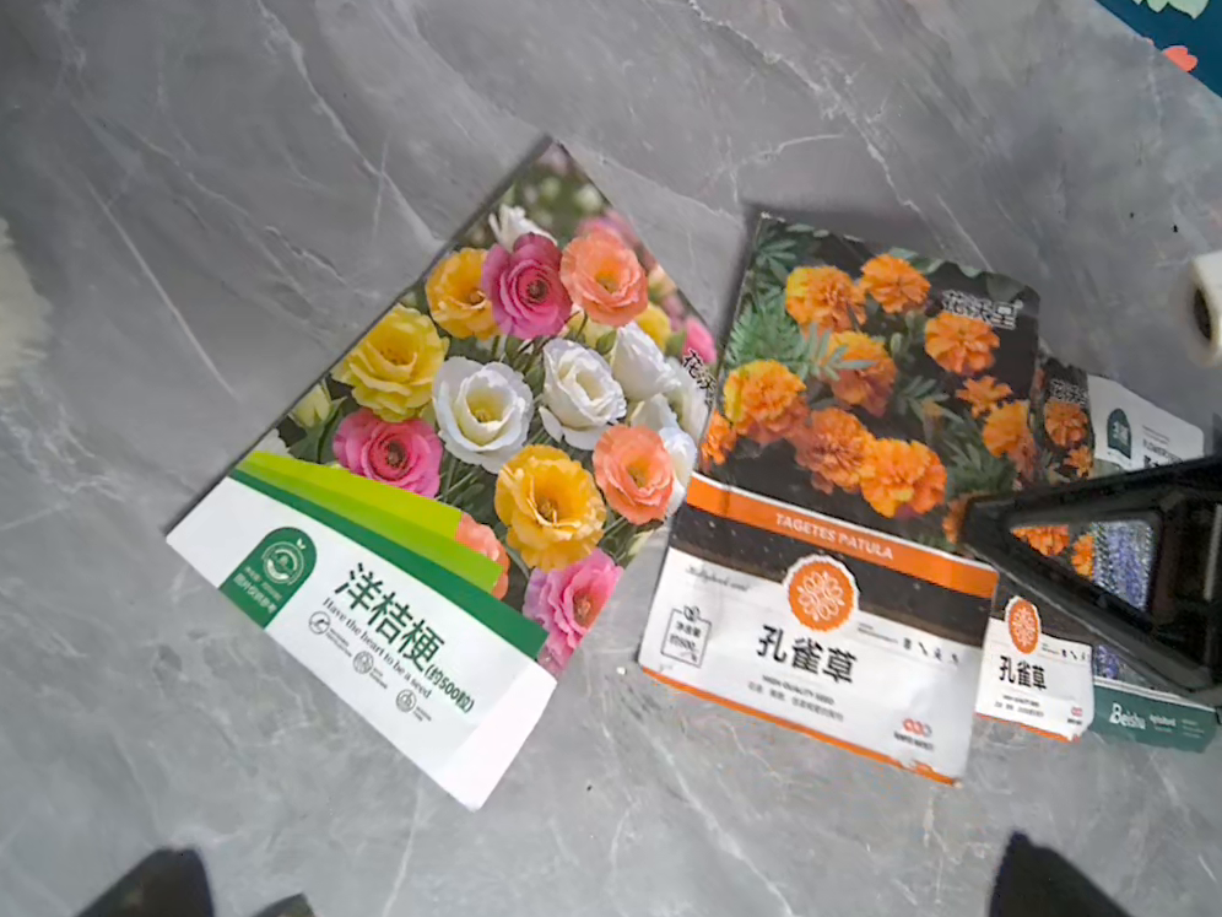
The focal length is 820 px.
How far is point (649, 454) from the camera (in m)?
0.29
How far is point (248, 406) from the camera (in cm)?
23.5
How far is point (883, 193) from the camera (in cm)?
38.4
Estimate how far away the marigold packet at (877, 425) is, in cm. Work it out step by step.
Actual size: about 18.7 cm
Edges: (797, 728), (922, 257)
Apparent size = sqrt((922 - 797)^2 + (728 - 257)^2) = 487 px
Depth = focal length * actual size / apparent size = 820 * 18.7 / 487 = 31.5 cm
